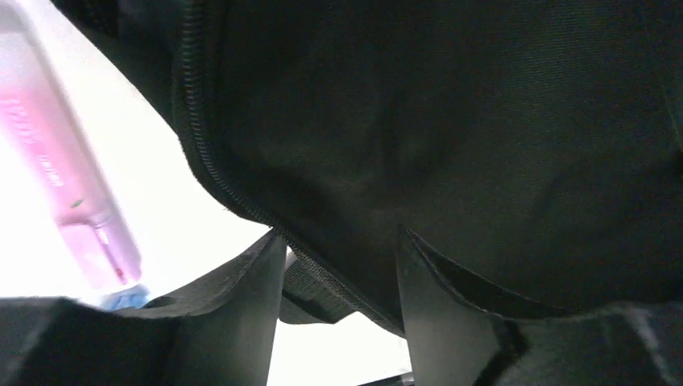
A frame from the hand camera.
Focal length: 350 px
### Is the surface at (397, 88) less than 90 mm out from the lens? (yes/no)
no

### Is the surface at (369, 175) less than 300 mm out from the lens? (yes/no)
yes

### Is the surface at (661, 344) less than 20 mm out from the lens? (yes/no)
no

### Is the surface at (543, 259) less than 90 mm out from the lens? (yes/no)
no

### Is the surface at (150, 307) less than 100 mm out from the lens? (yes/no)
yes

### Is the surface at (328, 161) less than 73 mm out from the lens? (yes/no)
no

